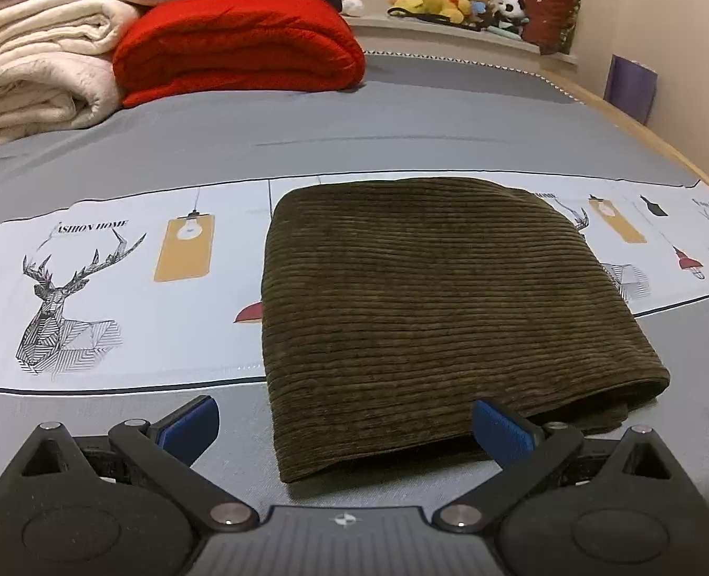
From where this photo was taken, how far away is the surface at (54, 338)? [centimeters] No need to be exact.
29 centimeters
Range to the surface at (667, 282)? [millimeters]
407 millimeters
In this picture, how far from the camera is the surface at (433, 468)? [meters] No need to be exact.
0.24 meters
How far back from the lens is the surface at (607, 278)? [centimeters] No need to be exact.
32 centimeters
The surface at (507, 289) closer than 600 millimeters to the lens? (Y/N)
Y
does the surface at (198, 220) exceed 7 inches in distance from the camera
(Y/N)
Y
